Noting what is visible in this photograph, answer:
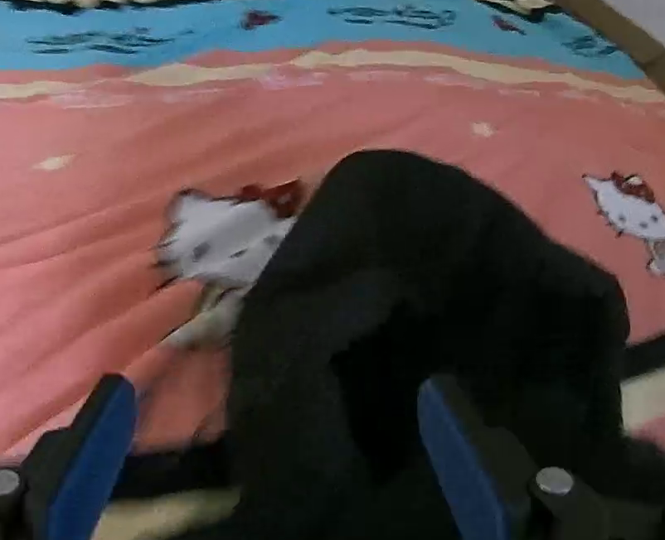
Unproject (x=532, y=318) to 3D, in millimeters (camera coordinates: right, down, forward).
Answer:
(160, 39, 384)

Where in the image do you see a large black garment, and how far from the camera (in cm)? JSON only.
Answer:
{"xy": [419, 284], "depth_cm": 34.5}

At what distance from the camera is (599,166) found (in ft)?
2.224

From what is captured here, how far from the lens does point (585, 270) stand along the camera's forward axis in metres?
0.386

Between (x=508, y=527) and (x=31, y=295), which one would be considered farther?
(x=31, y=295)

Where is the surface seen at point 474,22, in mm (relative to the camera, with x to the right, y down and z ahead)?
(304, -502, 933)

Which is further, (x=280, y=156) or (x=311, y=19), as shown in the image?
(x=311, y=19)

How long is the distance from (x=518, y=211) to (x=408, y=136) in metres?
0.246

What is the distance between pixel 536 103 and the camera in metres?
0.767

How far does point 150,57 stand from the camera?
0.648 metres

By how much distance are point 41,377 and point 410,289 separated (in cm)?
26.1

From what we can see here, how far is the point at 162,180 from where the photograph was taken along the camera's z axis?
0.473 meters

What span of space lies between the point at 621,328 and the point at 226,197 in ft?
1.237

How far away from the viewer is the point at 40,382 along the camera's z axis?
0.302 m

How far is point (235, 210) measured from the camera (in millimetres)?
458

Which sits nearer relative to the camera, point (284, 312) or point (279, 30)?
point (284, 312)

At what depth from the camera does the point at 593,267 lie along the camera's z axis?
1.273 feet

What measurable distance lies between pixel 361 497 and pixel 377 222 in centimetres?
17.3
